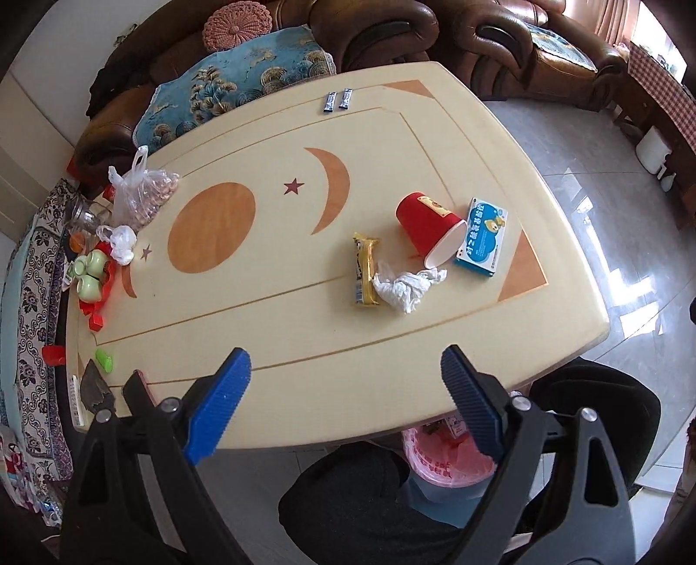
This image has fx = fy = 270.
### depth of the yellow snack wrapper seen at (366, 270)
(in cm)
34.2 centimeters or so.

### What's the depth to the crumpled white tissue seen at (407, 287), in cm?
Its depth is about 32.3 centimeters.

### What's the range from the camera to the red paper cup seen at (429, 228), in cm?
31.7 centimeters, roughly.

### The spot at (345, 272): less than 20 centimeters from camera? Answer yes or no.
no

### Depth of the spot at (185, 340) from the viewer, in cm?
38.0 centimeters from the camera.

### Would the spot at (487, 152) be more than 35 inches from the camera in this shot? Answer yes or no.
no

